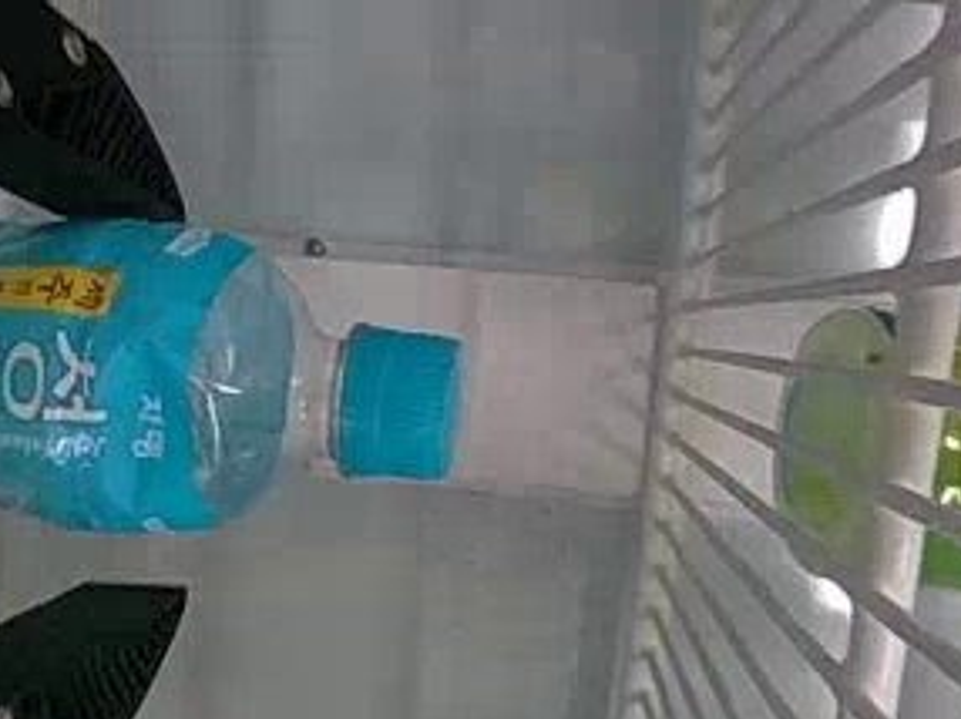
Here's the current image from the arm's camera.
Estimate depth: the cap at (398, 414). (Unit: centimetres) roughly 14.0 cm
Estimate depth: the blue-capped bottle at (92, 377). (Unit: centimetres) roughly 13.5 cm
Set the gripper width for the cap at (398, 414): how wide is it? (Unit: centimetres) roughly 2.3 cm
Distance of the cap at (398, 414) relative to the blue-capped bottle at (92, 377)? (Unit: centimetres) roughly 5.7 cm
